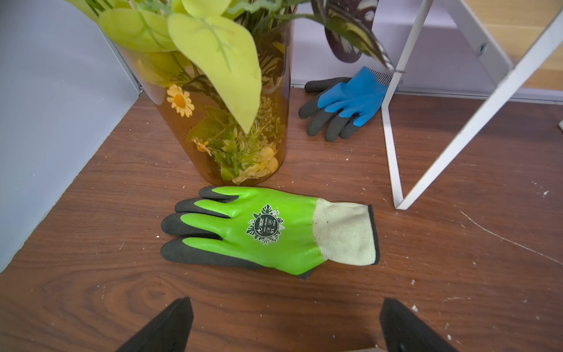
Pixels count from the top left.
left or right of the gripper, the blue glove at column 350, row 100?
Right
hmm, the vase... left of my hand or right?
Left
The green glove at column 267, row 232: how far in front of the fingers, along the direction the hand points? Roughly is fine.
115 millimetres
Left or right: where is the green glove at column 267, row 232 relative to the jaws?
Left
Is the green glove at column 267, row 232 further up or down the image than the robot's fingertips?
Up
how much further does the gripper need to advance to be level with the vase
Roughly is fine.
135 millimetres
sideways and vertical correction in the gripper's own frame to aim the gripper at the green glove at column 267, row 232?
Left 15 millimetres, down 54 millimetres
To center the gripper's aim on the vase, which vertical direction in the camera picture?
Up
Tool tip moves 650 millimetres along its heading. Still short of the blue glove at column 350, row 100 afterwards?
No
